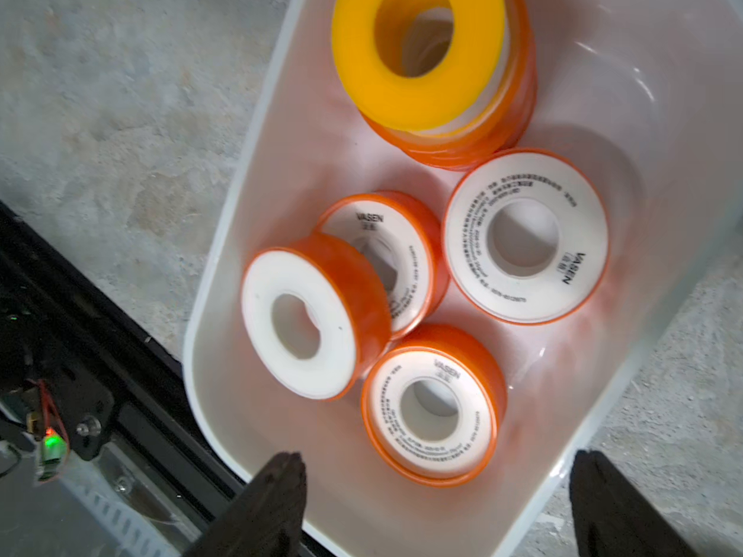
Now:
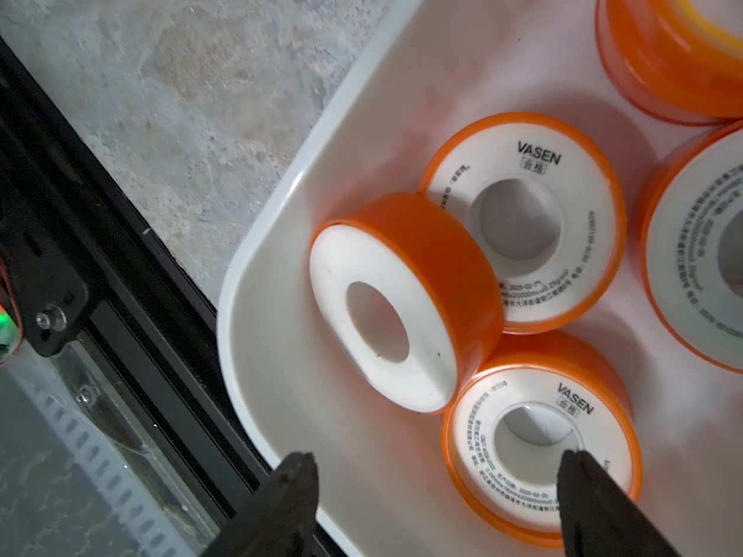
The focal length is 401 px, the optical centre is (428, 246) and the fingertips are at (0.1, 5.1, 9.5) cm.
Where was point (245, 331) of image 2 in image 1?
[204, 372]
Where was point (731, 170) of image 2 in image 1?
[477, 197]
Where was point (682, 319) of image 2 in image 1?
[483, 299]
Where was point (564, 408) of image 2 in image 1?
[442, 377]
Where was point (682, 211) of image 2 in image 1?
[459, 229]
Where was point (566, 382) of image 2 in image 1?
[438, 357]
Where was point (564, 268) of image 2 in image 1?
[406, 287]
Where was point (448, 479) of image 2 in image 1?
[374, 450]
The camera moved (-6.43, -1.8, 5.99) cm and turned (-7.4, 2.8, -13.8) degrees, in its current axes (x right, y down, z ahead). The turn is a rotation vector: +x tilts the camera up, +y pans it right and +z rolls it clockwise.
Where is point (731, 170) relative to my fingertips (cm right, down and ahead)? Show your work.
Match in image 1: (477, 197)
Lens distortion: small
Corrected for the turn = (477, 197) rotated by (7.4, -2.8, 13.8) degrees = (475, 155)
Parallax in x = 475 - 731 = -256 px
Pixels from centre = 475 - 428 = 47 px
Depth = (focal length * move right - pixels from centre * move ahead) / parallax = (401 * (-6.43) - 47 * 5.99) / (-256) = (-2578.43 - 281.53) / (-256) = -2859.96 / (-256) = 11.2 cm
Right of the camera = (x - centre x) * depth / focal length = (731 - 428) * 11.2 / 401 = 8.5 cm
Down from the camera = (y - centre y) * depth / focal length = (170 - 246) * 11.2 / 401 = -2.1 cm
Offset = (right, down, depth) - fingertips = (8.5, -2.1, 11.2) - (0.1, 5.1, 9.5) = (8.4, -7.2, 1.7) cm
Would closing now pinch that exact spot? no
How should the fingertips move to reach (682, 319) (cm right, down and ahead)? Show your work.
Match in image 1: (483, 299)
Lens distortion: small
Corrected for the turn = (483, 299) rotated by (7.4, -2.8, 13.8) degrees = (455, 256)
Parallax in x = 455 - 682 = -227 px
Pixels from centre = 455 - 428 = 27 px
Depth = (focal length * move right - pixels from centre * move ahead) / parallax = (401 * (-6.43) - 27 * 5.99) / (-227) = (-2578.43 - 161.73) / (-227) = -2740.16 / (-227) = 12.1 cm
Right of the camera ≈ 7.6 cm
Down from the camera ≈ 2.0 cm
Offset = (right, down, depth) - fingertips = (7.6, 2.0, 12.1) - (0.1, 5.1, 9.5) = (7.5, -3.1, 2.6) cm
Would closing now pinch that exact spot? no
